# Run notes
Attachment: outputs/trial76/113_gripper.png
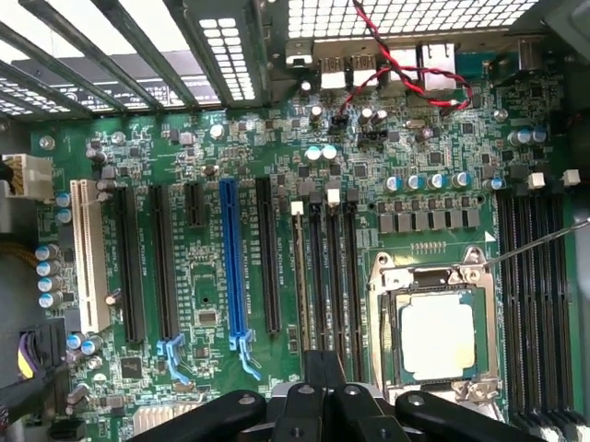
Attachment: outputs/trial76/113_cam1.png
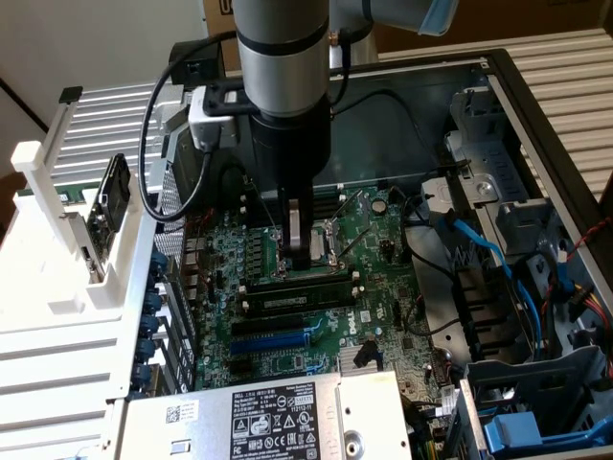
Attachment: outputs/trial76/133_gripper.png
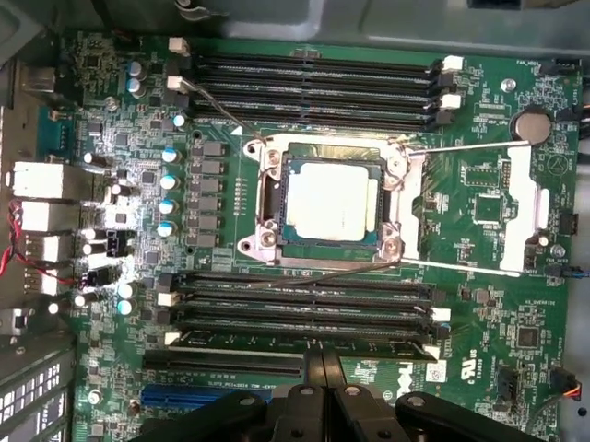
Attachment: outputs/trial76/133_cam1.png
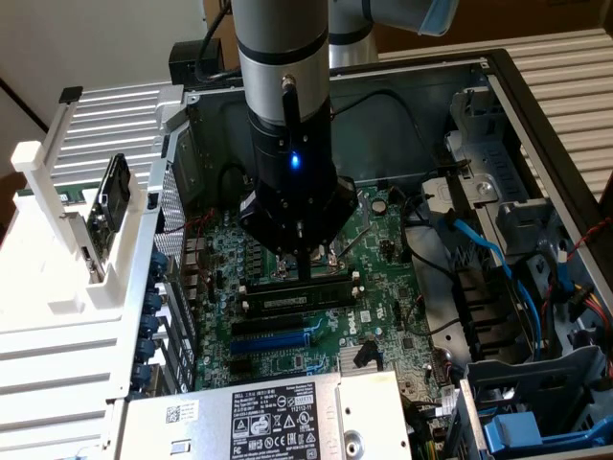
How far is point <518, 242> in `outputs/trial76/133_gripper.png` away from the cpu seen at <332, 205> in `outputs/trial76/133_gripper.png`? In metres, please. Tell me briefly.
approx 0.091 meters
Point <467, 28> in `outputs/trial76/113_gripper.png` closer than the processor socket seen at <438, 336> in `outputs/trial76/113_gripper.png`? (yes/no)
yes
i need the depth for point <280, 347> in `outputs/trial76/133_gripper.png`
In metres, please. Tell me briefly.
Its depth is about 0.196 meters.
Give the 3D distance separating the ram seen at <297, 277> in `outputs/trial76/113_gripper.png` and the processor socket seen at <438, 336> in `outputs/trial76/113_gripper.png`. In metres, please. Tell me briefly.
Around 0.090 meters.
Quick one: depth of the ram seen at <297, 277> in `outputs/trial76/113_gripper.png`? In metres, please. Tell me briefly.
0.216 meters, roughly.
